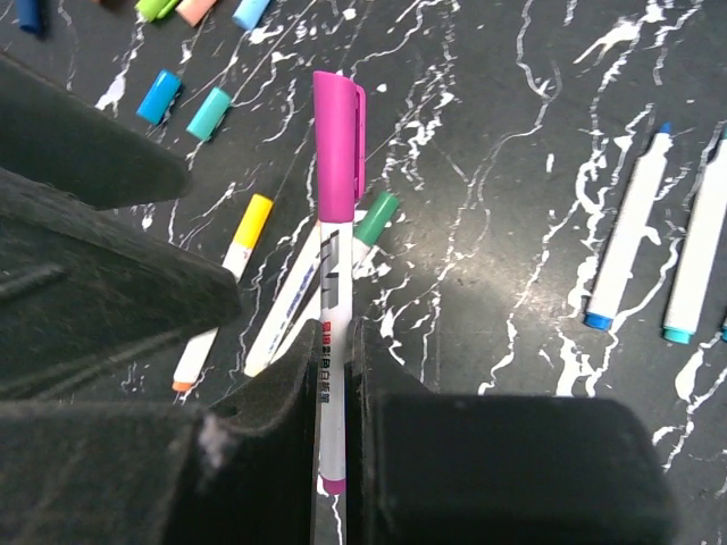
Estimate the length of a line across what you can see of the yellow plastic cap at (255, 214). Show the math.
True size ≈ 3.0 cm
Endpoints: (242, 245), (264, 197)
Size in pixels = √((264 − 242)² + (245 − 197)²) = 53 px
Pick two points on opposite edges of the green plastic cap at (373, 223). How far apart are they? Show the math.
True size ≈ 3.0 cm
Endpoints: (361, 241), (392, 196)
Size in pixels = √((392 − 361)² + (241 − 196)²) = 55 px
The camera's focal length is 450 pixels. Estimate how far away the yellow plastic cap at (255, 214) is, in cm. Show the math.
Depth = focal length × true size ÷ size in pixels = 450 × 3.0 ÷ 53 = 25.5 cm
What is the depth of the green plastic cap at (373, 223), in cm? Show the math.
Depth = focal length × true size ÷ size in pixels = 450 × 3.0 ÷ 55 = 24.5 cm
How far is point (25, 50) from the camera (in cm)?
28.5
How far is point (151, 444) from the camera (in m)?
0.032
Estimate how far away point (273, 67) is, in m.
0.263
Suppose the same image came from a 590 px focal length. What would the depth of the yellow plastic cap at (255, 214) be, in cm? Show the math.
Depth = focal length × true size ÷ size in pixels = 590 × 3.0 ÷ 53 = 33.4 cm
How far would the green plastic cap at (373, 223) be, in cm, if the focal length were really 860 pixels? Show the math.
Depth = focal length × true size ÷ size in pixels = 860 × 3.0 ÷ 55 = 46.9 cm
